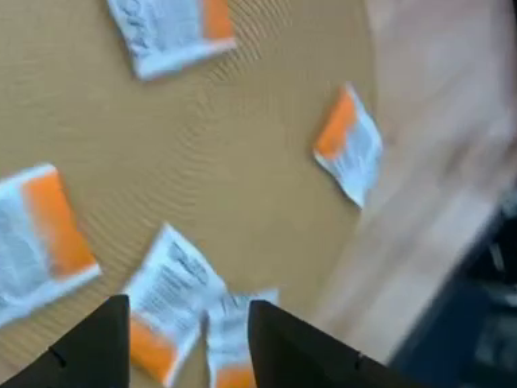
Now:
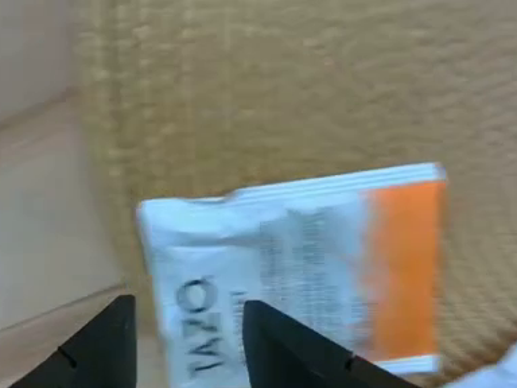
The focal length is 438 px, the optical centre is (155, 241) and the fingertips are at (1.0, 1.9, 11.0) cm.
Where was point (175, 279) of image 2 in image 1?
out of view
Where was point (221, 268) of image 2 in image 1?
out of view
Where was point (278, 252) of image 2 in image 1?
out of view
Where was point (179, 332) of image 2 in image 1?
out of view
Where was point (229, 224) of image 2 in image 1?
out of view
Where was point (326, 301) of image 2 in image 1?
[24, 251]
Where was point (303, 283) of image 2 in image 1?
[7, 246]
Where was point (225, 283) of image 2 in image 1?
out of view
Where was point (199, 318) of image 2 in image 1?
out of view
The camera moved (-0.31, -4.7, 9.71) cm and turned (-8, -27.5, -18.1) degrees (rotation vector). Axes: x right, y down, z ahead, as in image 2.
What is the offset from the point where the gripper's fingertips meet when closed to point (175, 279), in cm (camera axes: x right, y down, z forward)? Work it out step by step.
Match in image 1: out of view, so can't triangulate
Estimated depth ≈ 12.3 cm
Right of the camera = (x − centre x) × depth / focal length = (175 − 155) × 12.3 / 438 = 0.6 cm
Down from the camera = (y − centre y) × depth / focal length = (279 − 241) × 12.3 / 438 = 1.1 cm
From the fingertips = (right, down, depth) − fingertips = (0.6, 1.1, 12.3) − (1.0, 1.9, 11.0) = (-0.4, -0.8, 1.3) cm
Between the fingers? no
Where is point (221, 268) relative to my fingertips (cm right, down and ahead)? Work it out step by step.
Match in image 1: out of view, so can't triangulate
Estimated depth ≈ 12.1 cm
Right of the camera = (x − centre x) × depth / focal length = (221 − 155) × 12.1 / 438 = 1.8 cm
Down from the camera = (y − centre y) × depth / focal length = (268 − 241) × 12.1 / 438 = 0.7 cm
From the fingertips = (right, down, depth) − fingertips = (1.8, 0.7, 12.1) − (1.0, 1.9, 11.0) = (0.8, -1.2, 1.1) cm
Between the fingers? maybe
